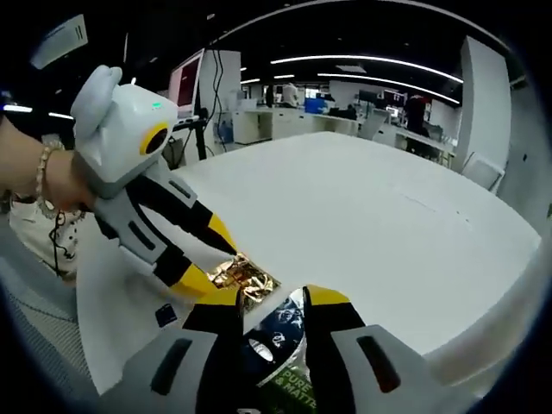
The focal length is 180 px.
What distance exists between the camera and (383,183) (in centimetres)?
37.6

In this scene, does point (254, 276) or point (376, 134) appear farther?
point (376, 134)

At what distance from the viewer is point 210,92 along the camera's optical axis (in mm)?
3060

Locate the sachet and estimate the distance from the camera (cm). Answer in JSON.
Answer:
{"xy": [244, 279], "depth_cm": 17.7}

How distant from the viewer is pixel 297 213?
10.91 inches

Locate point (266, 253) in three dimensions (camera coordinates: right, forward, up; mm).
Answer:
(-9, 209, -53)

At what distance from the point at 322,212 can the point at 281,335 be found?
19.6 centimetres

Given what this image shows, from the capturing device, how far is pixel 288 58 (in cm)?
371.7

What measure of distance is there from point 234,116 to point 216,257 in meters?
3.582

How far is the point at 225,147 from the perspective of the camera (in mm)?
3243

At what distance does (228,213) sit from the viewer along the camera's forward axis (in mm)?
280

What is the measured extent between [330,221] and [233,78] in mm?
4272

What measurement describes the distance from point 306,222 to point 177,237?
0.186m

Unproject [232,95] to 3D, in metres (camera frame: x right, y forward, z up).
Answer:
(-0.852, 3.206, 2.333)

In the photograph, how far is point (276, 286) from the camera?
0.169 metres

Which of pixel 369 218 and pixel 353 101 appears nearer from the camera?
pixel 369 218

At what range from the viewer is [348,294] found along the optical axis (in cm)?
15.6

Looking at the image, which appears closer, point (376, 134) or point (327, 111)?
point (376, 134)
